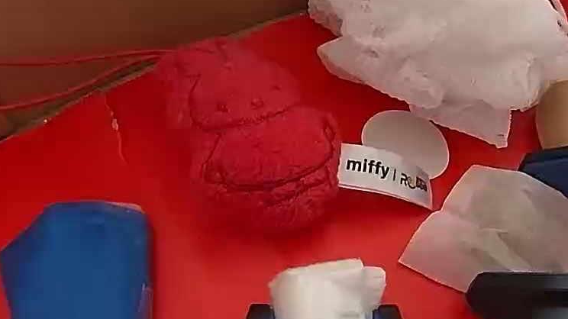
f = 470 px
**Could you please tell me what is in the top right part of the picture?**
Crumpled white, tissue-like material

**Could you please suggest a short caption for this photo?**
Assorted items on a red surface

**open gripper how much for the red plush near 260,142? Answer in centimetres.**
4.4 centimeters.

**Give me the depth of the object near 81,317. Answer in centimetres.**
11.3 centimeters.

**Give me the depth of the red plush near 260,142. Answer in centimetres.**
12.7 centimeters.

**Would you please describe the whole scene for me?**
A fuzzy red plush toy with a white tag reading "miffy" lies on a bright red surface. Crumpled white, tissue-like material and a pale, thin sheet are on the right, with a blue item at the lower left. A white piece sits between dark parts at the bottom edge, and red cords run across a brown area at the upper left.

